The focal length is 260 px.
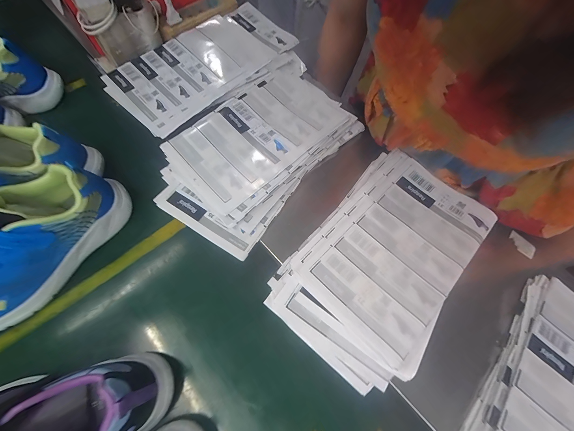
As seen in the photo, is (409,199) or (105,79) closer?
(409,199)

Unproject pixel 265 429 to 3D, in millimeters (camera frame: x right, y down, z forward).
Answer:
(-23, 225, 270)

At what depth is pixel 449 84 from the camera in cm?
21.1

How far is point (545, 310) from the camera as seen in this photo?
0.955 feet

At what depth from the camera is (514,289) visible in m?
0.329

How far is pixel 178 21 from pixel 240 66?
0.140 meters

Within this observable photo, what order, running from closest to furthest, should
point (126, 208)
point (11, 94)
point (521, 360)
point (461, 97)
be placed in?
1. point (461, 97)
2. point (521, 360)
3. point (126, 208)
4. point (11, 94)

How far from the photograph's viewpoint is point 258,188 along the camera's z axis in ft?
1.096

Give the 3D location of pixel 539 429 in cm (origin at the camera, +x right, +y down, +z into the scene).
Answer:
(24.1, 20.4, 24.4)

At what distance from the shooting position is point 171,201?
13.38 inches

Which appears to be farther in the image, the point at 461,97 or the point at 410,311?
the point at 410,311

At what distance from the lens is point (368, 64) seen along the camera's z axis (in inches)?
14.31

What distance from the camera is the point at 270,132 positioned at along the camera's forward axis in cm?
37.7

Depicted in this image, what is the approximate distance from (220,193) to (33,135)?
0.265 metres

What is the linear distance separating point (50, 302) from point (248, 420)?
0.896ft

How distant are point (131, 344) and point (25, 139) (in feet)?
0.994

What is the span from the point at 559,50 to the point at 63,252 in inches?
17.85

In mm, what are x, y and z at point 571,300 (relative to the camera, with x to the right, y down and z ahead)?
(331, 99, 297)

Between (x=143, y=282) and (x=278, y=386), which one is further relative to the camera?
(x=143, y=282)

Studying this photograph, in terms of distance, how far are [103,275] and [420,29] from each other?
16.76 inches

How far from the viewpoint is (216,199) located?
0.325 m

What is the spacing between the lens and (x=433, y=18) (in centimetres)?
19.4

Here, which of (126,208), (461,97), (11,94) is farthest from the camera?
(11,94)
